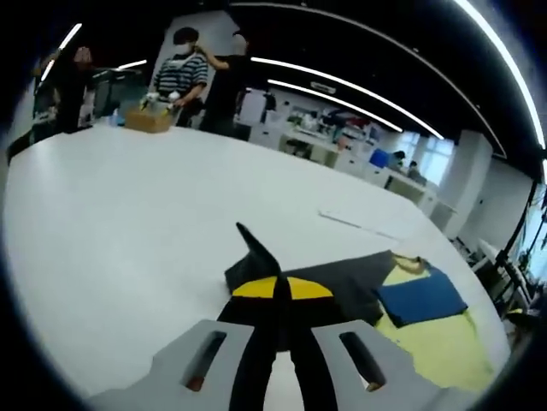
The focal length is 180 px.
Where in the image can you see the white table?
[111, 214]

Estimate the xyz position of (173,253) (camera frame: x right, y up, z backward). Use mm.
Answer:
(-150, -72, -214)

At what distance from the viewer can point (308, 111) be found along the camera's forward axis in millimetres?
5563

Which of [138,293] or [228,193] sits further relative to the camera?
[228,193]

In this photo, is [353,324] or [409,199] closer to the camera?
[353,324]

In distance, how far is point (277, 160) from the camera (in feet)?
2.684

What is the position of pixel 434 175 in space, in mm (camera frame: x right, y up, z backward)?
(4140, 677, -3549)

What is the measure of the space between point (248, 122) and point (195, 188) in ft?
6.746

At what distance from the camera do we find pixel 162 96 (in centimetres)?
99.0

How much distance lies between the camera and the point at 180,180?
401 mm

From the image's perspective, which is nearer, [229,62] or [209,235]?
[209,235]

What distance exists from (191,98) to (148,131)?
1.810 ft

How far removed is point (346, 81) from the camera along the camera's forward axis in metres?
3.819

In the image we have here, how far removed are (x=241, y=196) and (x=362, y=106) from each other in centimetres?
618.0

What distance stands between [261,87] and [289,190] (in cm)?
559.9

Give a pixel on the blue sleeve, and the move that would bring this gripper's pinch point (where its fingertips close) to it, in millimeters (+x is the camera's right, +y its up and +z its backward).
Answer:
[420,295], offset (280, -137, -117)

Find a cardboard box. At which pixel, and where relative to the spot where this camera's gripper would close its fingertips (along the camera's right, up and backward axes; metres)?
(147, 118), offset (-0.690, 0.478, -0.553)

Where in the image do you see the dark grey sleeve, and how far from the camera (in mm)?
(342, 282), 251 mm

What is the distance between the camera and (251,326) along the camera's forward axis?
0.060m

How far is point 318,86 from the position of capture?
5.164 metres

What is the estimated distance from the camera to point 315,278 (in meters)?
0.249
